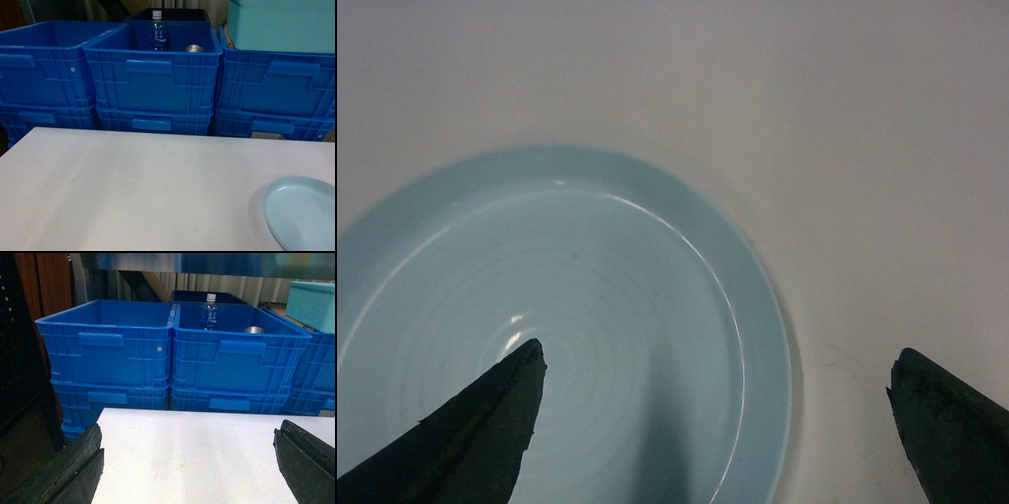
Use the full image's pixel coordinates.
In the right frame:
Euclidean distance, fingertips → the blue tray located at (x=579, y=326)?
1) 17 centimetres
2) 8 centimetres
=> 2
